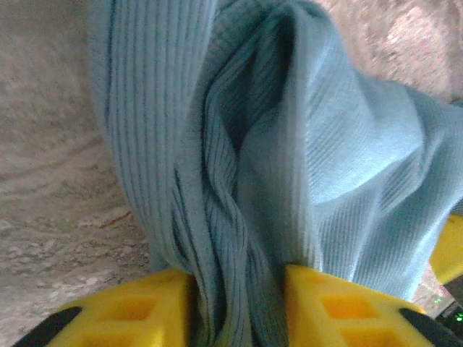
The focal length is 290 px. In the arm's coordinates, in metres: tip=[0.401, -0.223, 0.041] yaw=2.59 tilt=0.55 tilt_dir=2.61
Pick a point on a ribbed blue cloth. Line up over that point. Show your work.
Ribbed blue cloth: pixel (325, 144)
Going straight down, the gripper lands at: (239, 280)
Offset right in the picture ~ 0.032 m
Offset up in the picture ~ 0.041 m
Picture right, in the arm's axes = (cos(yaw), sin(yaw)) = (cos(2.59), sin(2.59)) = (-0.852, 0.524)
Picture up, in the arm's axes = (-sin(yaw), cos(yaw)) = (-0.524, -0.852)
Move = offset right * picture right + offset up * picture up = 0.032 * (-0.852, 0.524) + 0.041 * (-0.524, -0.852) = (-0.049, -0.018) m
New position = tip + move = (0.401, -0.223) + (-0.049, -0.018) = (0.352, -0.241) m
Length of the move = sqrt((-0.049)**2 + (-0.018)**2) = 0.052 m
Lined up before moving (within 0.02 m)? 0.052 >= 0.02, so no
